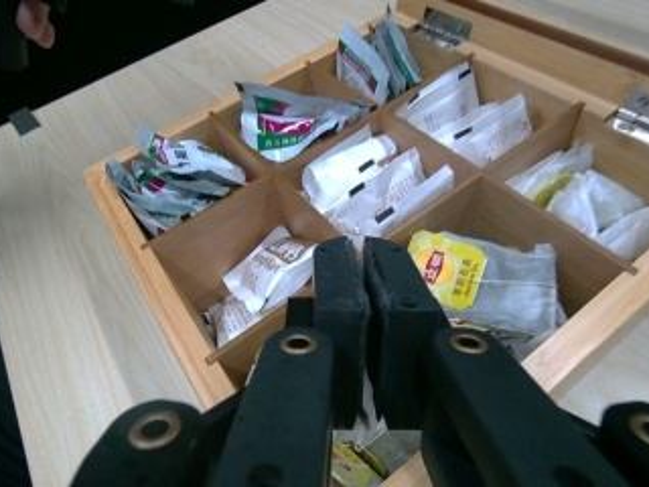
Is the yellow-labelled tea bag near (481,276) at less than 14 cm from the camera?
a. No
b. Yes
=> a. No
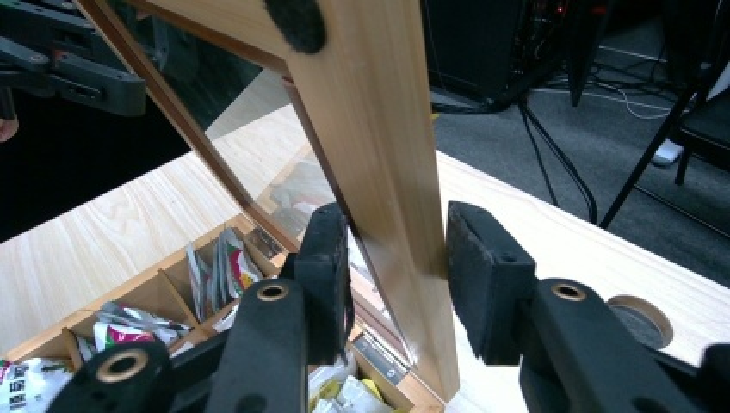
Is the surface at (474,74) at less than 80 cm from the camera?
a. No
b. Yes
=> a. No
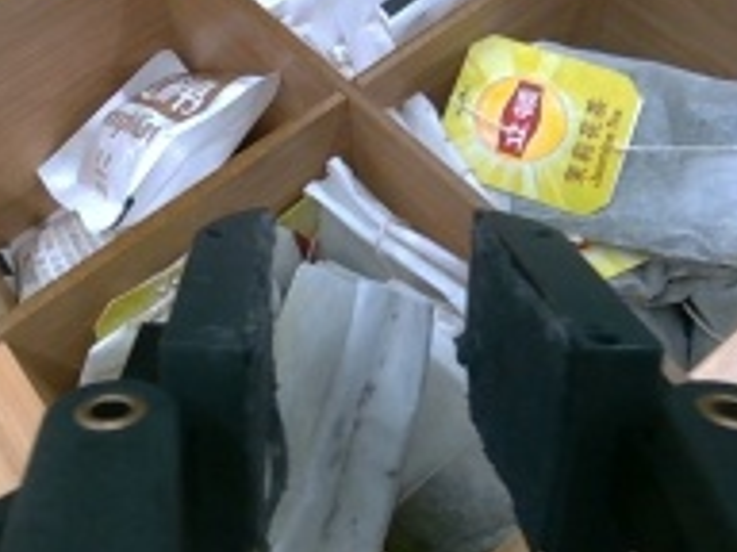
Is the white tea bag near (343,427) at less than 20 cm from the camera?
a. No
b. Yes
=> b. Yes
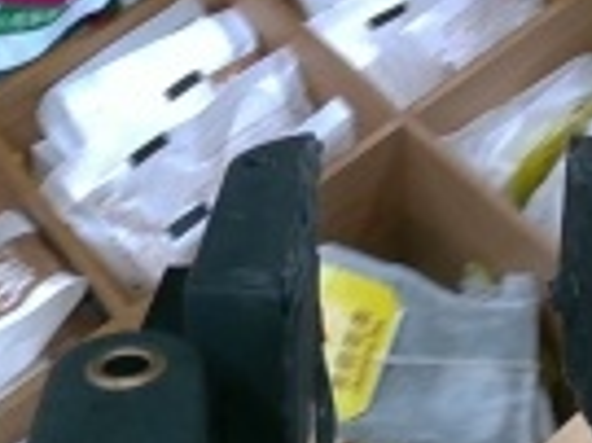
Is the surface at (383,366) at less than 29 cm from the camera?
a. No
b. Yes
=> b. Yes
